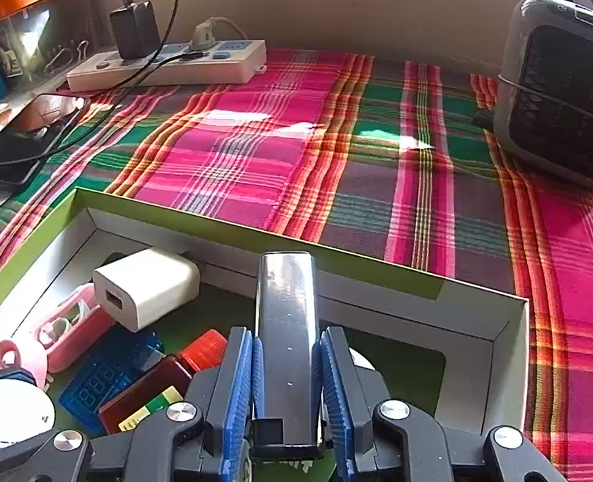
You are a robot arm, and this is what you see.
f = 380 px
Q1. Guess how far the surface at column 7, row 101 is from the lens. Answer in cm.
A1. Roughly 44.2 cm.

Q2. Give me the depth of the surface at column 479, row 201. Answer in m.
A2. Roughly 0.226 m.

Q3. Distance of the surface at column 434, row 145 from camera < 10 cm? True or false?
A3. False.

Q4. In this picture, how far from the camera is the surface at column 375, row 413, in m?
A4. Roughly 0.078 m.

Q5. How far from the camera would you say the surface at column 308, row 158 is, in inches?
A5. Roughly 10.2 in.

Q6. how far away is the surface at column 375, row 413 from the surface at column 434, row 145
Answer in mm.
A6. Roughly 240 mm.

